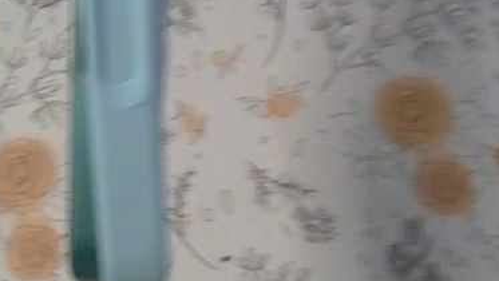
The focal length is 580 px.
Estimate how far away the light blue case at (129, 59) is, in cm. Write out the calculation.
Actual size: about 1.5 cm
Edge pixels: (73, 59), (164, 59)
Size in pixels = 164 - 73 = 91 px
Distance from the camera = focal length * actual size / size in pixels = 580 * 1.5 / 91 = 9.6 cm
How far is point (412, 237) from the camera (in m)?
0.27
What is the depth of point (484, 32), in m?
0.30
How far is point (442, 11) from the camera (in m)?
0.31
